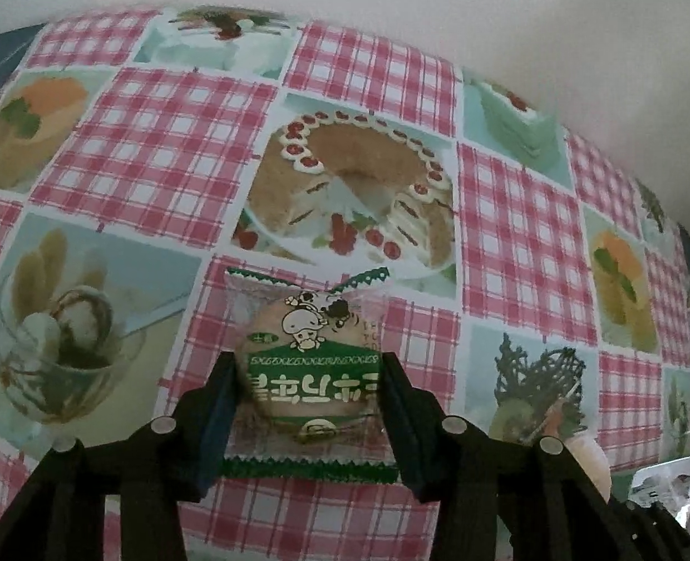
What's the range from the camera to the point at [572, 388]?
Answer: Somewhere near 168 millimeters.
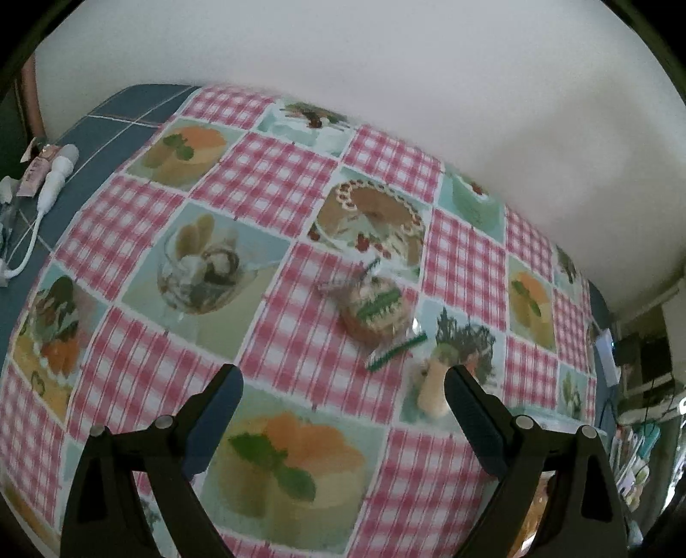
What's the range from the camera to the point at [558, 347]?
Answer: Somewhere near 279 millimeters.
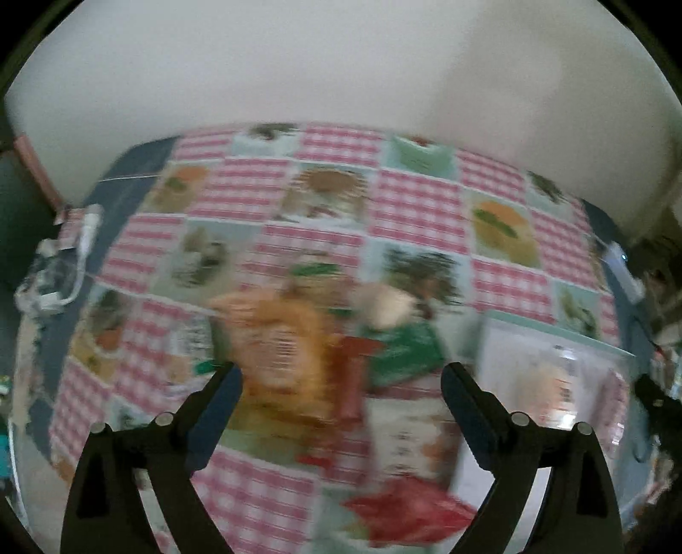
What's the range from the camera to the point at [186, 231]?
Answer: Somewhere near 298 millimeters.
